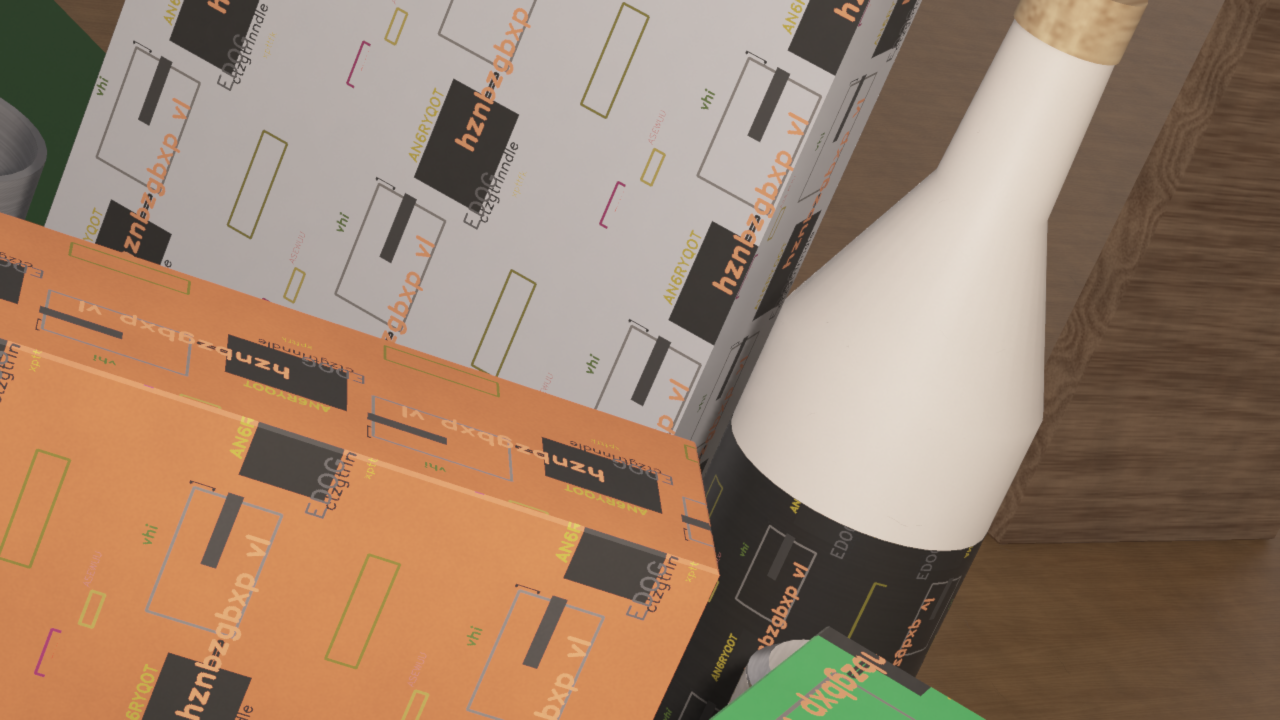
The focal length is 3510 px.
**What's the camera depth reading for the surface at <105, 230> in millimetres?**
Roughly 1021 millimetres from the viewpoint.

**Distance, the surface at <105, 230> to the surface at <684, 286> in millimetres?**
That's roughly 181 millimetres.

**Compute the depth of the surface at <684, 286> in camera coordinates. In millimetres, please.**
I'd estimate 954 millimetres.

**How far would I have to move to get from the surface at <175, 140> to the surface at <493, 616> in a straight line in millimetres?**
Approximately 327 millimetres.

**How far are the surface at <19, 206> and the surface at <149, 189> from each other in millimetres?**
Roughly 80 millimetres in a straight line.

